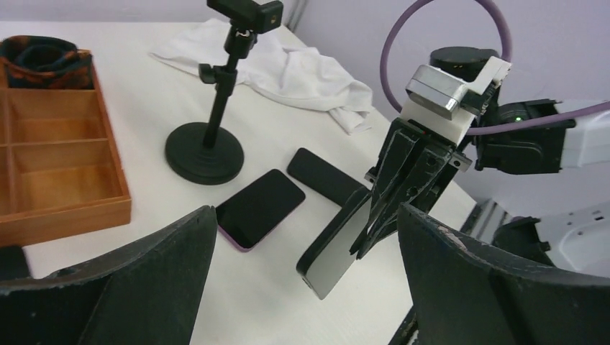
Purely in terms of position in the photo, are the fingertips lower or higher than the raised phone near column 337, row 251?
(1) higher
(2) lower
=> (1)
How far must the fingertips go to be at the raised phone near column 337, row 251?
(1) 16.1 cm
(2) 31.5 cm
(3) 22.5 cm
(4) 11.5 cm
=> (4)
